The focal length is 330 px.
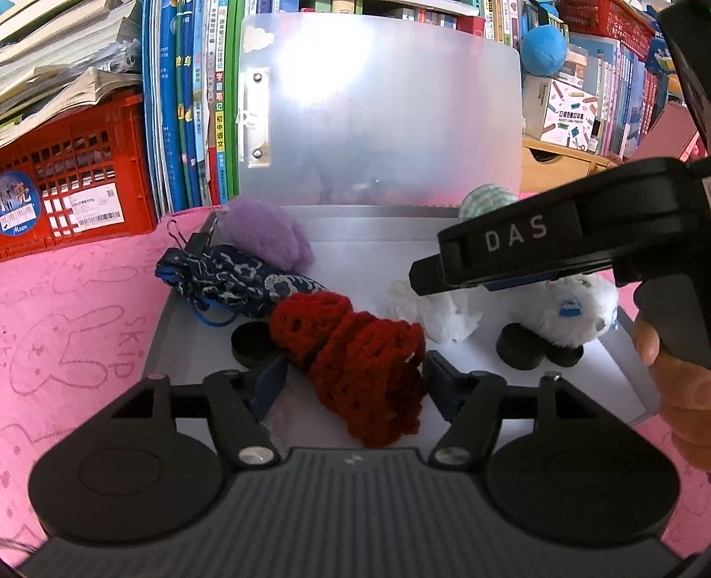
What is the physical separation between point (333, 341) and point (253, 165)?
0.212 m

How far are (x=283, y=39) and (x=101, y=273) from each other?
0.271 m

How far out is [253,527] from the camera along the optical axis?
0.040 m

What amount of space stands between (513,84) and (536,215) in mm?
348

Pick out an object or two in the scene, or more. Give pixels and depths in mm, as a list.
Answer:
- blue plush ball (543, 48): 309 mm

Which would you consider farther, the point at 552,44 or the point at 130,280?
the point at 552,44

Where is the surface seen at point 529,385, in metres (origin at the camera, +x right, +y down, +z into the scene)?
(0.105, 0.064, 0.173)

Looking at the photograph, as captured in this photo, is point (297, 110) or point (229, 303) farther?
point (297, 110)

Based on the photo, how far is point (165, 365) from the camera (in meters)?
0.143

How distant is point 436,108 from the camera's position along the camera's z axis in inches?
12.29

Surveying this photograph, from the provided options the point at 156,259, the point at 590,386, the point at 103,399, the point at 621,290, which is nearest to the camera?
the point at 103,399

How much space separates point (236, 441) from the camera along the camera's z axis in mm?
63

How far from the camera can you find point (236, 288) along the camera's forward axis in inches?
6.78

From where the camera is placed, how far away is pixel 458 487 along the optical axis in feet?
0.163

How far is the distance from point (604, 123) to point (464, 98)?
323 millimetres

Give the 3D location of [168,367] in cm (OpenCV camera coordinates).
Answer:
(-9.4, 4.4, 14.4)

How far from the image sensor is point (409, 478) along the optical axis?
5.3 centimetres

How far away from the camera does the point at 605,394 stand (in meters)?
0.164
